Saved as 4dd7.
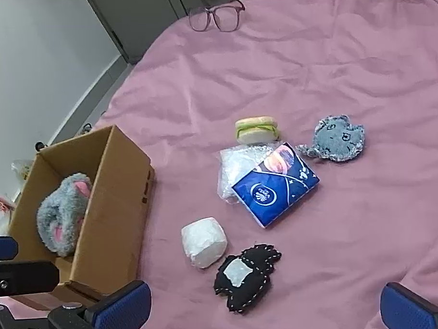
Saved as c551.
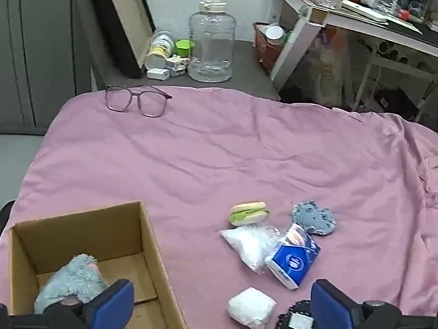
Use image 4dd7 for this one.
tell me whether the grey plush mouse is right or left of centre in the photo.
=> Right.
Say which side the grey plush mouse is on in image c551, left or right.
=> Left.
